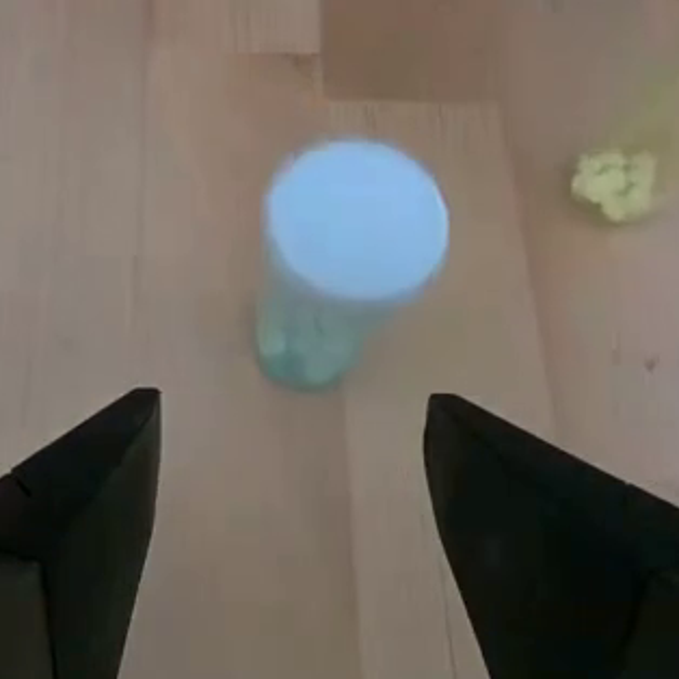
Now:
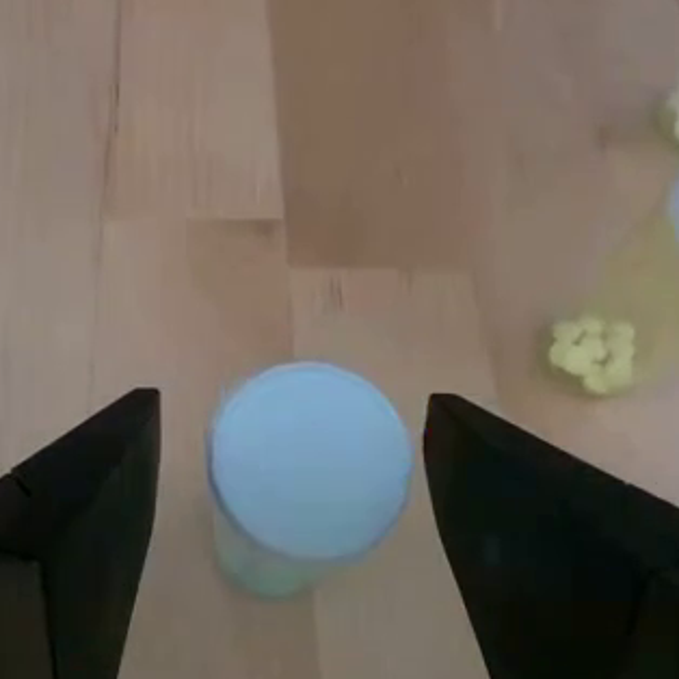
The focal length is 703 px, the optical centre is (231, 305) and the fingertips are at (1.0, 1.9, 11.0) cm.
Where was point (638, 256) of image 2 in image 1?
[667, 76]
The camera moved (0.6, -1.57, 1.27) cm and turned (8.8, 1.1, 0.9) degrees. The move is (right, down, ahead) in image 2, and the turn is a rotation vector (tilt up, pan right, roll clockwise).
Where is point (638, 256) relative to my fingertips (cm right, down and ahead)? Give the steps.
Same point in image 1: (667, 76)
Lens distortion: small
Corrected for the turn = (667, 76) rotated by (-8.8, -1.1, -0.9) degrees = (630, 186)
Shift in y = 186 - 256 = -70 px
Pixels from centre = 186 - 305 = -119 px
Depth = (focal length · move down - pixels from centre · move ahead) / shift = (703 · (-1.57) - (-119) · 1.27) / (-70) = (-1103.71 - (-151.13)) / (-70) = -952.58 / (-70) = 13.6 cm
Right of the camera = (x - centre x) · depth / focal length = (638 - 231) · 13.6 / 703 = 7.9 cm
Down from the camera = (y - centre y) · depth / focal length = (256 - 305) · 13.6 / 703 = -0.9 cm
From the fingertips = (right, down, depth) - fingertips = (7.9, -0.9, 13.6) - (1.0, 1.9, 11.0) = (6.9, -2.8, 2.6) cm
Between the fingers? no
